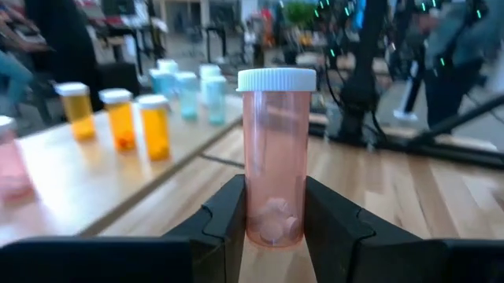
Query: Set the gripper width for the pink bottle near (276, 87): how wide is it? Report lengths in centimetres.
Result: 2.2
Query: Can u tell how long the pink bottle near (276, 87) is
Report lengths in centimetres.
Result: 6.1
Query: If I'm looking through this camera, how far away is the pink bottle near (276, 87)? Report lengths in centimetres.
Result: 8.0
